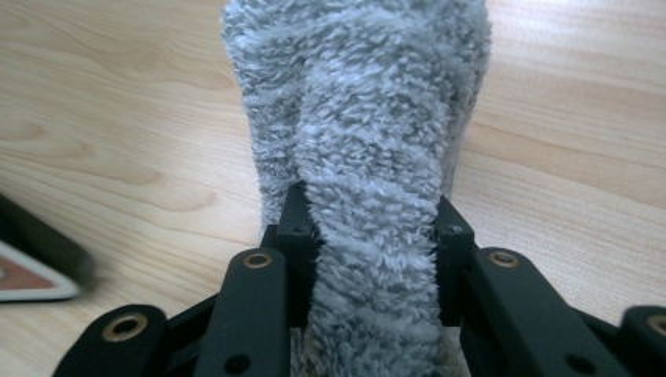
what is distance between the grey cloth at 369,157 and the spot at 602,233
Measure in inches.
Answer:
4.0 inches
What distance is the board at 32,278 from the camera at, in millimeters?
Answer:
131 millimeters
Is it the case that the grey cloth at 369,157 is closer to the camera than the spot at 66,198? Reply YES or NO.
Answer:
YES
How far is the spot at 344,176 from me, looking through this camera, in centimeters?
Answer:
7.7 centimeters
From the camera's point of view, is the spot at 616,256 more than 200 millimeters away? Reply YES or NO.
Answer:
NO
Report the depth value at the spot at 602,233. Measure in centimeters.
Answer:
12.1 centimeters
